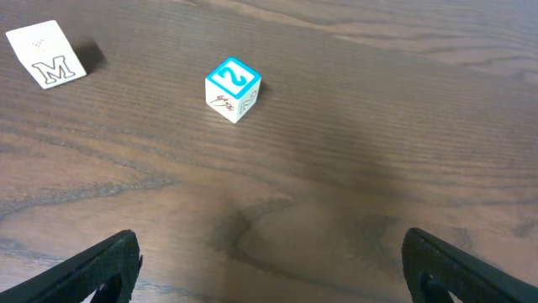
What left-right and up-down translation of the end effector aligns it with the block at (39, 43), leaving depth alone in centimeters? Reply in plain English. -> To face the block at (39, 43) head-on, the hand should translate 15.3 centimetres left and 6.1 centimetres up.
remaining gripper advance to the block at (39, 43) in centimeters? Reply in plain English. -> Counting only the direction the gripper points, the block at (39, 43) is ahead of the jaw tips by 12.2 centimetres.
